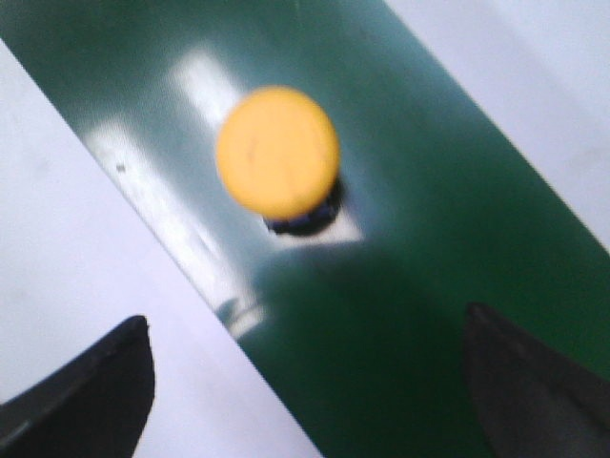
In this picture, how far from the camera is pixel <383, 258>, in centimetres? approximately 20.9 centimetres
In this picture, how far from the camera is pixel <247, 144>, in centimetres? approximately 13.8 centimetres
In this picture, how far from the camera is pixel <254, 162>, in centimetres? approximately 13.7 centimetres
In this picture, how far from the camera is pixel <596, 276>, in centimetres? approximately 20.2 centimetres
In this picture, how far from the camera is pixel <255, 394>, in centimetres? approximately 27.6 centimetres
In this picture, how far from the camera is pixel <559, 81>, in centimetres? approximately 27.6 centimetres
